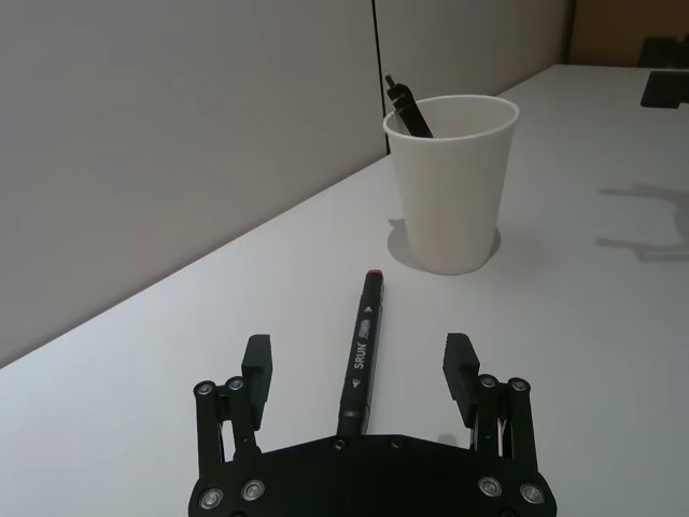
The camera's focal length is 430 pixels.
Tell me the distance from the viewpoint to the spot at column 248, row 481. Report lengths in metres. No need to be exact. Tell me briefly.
Maybe 0.10m.
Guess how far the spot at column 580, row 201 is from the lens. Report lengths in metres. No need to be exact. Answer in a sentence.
The depth is 0.38m.
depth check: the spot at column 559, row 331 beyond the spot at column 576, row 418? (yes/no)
Yes.
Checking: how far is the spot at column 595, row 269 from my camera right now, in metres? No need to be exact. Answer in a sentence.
It's roughly 0.31m from the lens.
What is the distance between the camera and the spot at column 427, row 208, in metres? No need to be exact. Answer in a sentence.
It's roughly 0.29m from the lens.
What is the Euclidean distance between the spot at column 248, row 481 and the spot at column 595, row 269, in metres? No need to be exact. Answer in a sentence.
That's roughly 0.30m.
